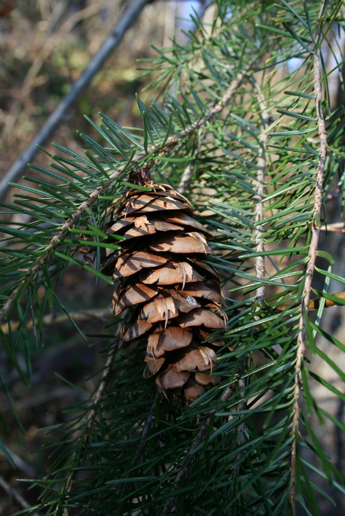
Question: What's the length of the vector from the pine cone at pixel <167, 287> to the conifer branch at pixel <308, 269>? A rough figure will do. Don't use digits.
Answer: five centimetres

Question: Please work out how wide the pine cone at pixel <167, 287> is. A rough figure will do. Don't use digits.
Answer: four centimetres

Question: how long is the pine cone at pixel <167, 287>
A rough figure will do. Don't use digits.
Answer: eight centimetres

